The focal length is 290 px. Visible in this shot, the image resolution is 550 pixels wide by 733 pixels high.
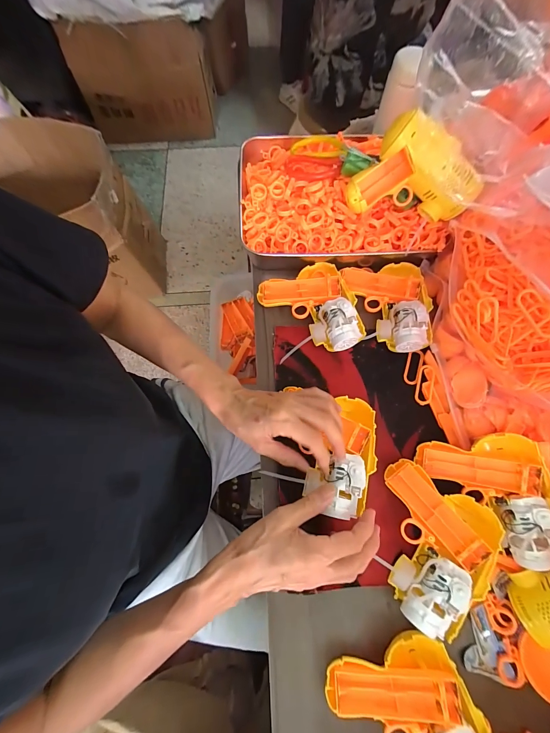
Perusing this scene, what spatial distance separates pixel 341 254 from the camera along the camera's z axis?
0.409 metres

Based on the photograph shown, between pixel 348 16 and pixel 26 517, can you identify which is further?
pixel 348 16

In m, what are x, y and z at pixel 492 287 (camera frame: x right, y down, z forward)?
(0.249, -0.090, 0.329)

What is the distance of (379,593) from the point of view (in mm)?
309

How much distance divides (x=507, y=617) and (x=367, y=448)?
22.2 centimetres

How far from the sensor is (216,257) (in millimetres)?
1336

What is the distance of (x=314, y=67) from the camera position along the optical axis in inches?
32.00

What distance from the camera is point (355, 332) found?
0.379m

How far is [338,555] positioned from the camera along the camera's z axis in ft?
0.839

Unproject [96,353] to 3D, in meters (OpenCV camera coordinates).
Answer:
(-0.148, -0.011, 0.243)

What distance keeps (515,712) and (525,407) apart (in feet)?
0.997

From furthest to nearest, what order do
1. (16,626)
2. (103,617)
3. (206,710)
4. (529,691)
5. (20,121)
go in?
(20,121)
(206,710)
(529,691)
(103,617)
(16,626)

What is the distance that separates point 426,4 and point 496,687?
1216 millimetres

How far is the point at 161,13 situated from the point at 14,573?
73.57 inches

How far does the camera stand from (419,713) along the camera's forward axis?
25.8 cm

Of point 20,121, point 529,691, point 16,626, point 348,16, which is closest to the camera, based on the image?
point 16,626

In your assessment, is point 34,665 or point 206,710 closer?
point 34,665

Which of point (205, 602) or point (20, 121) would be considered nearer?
point (205, 602)

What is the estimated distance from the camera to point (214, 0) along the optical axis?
126.0 cm

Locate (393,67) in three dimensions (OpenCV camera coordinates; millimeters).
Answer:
(184, -459, 453)

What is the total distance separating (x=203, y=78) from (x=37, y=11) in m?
0.615

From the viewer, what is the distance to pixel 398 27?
71.6cm

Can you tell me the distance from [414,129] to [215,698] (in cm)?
79.9
